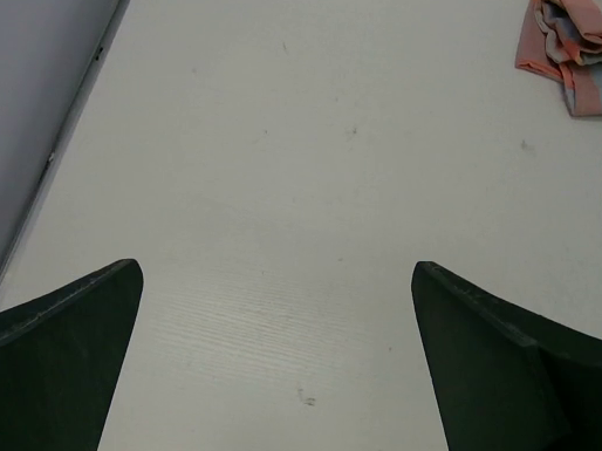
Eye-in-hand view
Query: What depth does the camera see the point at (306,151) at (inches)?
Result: 18.5
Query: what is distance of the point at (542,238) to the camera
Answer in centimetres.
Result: 45.5
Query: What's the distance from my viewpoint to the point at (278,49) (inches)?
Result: 20.4
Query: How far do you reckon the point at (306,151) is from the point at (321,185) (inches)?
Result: 1.6
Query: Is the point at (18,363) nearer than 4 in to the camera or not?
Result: Yep
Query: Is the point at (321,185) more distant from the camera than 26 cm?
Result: Yep
